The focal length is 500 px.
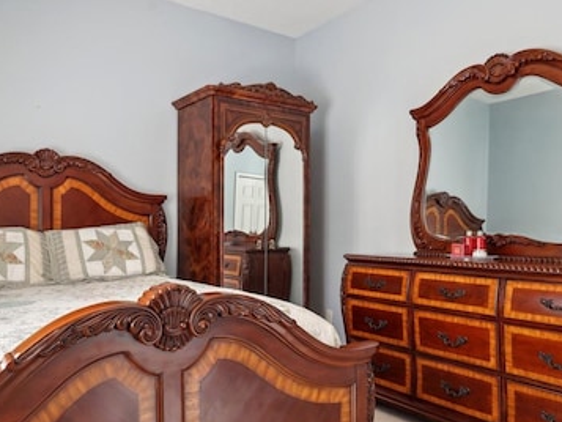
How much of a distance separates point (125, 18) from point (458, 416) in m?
3.17

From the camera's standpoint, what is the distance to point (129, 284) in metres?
2.61

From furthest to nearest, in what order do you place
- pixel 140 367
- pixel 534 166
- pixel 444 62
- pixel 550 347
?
pixel 444 62 > pixel 534 166 > pixel 550 347 > pixel 140 367

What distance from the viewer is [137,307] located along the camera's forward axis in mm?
1271

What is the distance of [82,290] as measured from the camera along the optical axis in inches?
93.5

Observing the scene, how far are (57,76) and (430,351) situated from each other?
8.96ft

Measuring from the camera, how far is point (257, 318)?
1.50 meters

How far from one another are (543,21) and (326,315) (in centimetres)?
239

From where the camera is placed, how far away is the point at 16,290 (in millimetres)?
2373

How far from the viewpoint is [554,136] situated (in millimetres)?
2602

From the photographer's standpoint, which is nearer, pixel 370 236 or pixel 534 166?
pixel 534 166

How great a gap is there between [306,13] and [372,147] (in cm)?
116

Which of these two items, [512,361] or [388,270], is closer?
[512,361]

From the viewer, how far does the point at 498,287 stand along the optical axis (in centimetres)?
231

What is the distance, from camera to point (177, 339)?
1.33 m

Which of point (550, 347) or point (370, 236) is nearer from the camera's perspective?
point (550, 347)

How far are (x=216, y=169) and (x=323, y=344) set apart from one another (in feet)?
6.03

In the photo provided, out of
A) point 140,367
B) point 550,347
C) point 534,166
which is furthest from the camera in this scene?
point 534,166

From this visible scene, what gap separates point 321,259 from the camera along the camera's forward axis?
4001 mm

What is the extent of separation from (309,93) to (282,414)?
10.2 ft

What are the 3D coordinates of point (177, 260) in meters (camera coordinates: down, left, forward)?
(0.35, 0.74, 3.52)

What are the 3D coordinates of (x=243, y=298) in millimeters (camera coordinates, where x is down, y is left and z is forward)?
(261, 114, 1480)

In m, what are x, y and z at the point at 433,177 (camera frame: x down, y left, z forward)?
(-0.21, -0.94, 3.15)
